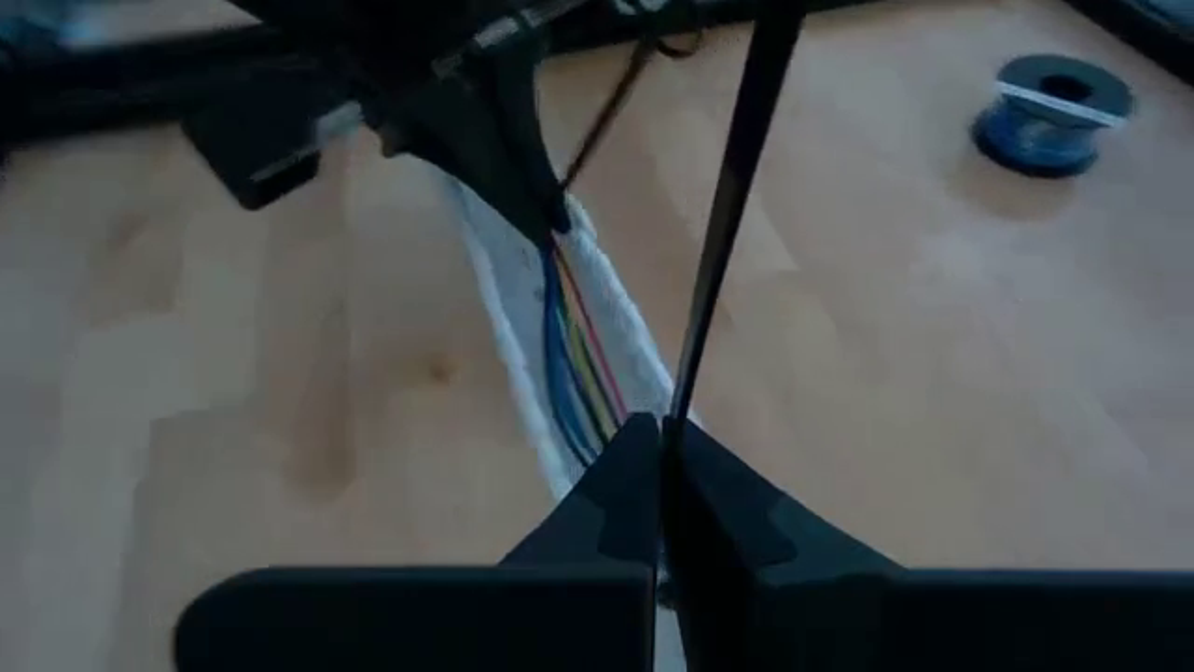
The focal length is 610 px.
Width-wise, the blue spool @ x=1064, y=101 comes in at 6cm.
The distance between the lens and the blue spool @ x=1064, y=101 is 31cm.
